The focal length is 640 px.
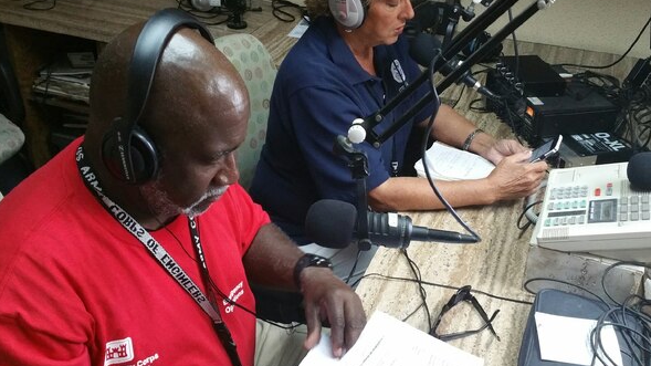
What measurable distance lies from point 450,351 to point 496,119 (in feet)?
3.16

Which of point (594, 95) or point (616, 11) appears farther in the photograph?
point (616, 11)

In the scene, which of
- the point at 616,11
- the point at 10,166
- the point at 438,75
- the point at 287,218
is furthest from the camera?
the point at 10,166

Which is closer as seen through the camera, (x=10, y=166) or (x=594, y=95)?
(x=594, y=95)

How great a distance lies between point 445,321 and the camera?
3.72ft

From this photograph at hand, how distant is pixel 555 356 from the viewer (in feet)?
3.26

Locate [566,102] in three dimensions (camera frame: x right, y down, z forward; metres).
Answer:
(0.64, -0.21, 1.67)

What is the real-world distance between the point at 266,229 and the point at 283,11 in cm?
143

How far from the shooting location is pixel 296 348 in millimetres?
1384

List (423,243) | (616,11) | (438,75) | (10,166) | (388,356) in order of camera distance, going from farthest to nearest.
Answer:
(10,166)
(616,11)
(423,243)
(388,356)
(438,75)

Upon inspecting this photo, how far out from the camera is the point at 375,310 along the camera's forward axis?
1.16 m

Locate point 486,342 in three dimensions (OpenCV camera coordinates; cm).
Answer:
(28, 27, 109)

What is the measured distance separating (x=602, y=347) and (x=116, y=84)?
82 centimetres

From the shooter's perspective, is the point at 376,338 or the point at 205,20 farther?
the point at 205,20

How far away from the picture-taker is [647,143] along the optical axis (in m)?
1.64

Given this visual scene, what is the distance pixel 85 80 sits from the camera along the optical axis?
2582mm

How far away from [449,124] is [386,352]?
869 millimetres

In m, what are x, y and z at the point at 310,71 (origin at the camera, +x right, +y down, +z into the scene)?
(-0.03, -0.25, 1.44)

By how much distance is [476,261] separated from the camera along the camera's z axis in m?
1.27

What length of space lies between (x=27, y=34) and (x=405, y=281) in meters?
2.00

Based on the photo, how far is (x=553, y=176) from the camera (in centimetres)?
134

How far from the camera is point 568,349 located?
3.30 feet

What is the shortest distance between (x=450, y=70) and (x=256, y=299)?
2.28 feet
